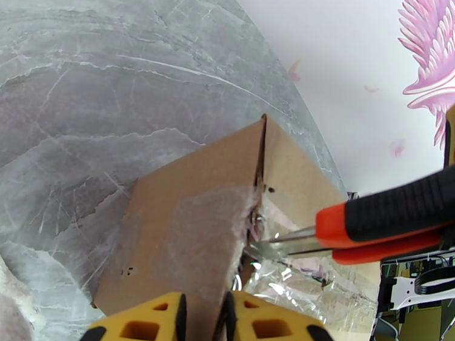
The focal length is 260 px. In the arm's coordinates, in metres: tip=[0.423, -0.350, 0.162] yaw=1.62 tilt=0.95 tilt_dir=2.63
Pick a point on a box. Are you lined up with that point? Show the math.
Box: at (190, 214)
Where the gripper would land, going straight down: (207, 298)
Offset right in the image ≈ 0.009 m (as if seen from straight overhead; perspective puts the point's pixel left of the landing spot)
Offset up in the image ≈ 0.038 m
Image right, in the arm's axes = (cos(yaw), sin(yaw)) = (cos(1.62), sin(1.62)) = (-0.049, 0.999)
Image up, in the arm's axes = (-sin(yaw), cos(yaw)) = (-0.999, -0.049)
Move = offset right × image right + offset up × image up = 0.009 × (-0.049, 0.999) + 0.038 × (-0.999, -0.049) = (-0.038, 0.007) m
Target = tip + move = (0.423, -0.350) + (-0.038, 0.007) = (0.385, -0.343) m
Distance to move = √((-0.038)² + 0.007²) = 0.039 m
Lined up (within 0.02 m)? 0.039 ≥ 0.02, so no
